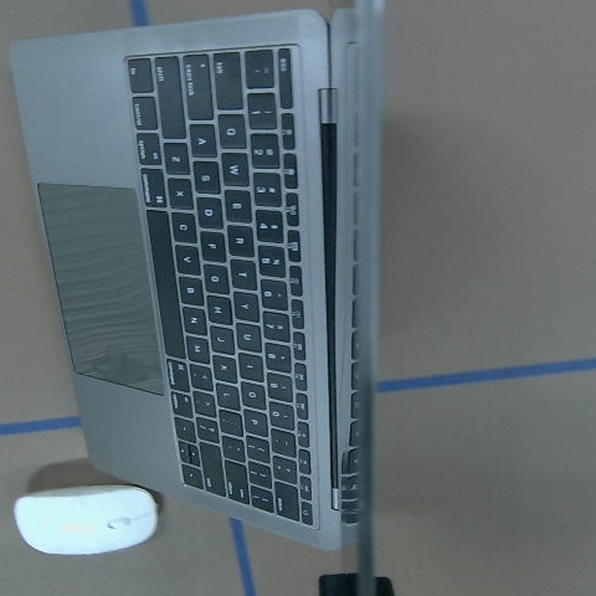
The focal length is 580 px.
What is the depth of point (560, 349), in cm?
43.0
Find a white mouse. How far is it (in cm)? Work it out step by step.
Pixel: (81, 520)
Edge pixels: (19, 527), (155, 512)
Size in pixels = √((155 - 19)² + (527 - 512)²) = 137 px
Real size ≈ 10.7 cm
Depth = focal length × real size / size in pixels = 580 × 10.7 / 137 = 45.3 cm
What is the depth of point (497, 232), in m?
0.40
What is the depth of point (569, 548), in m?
0.50
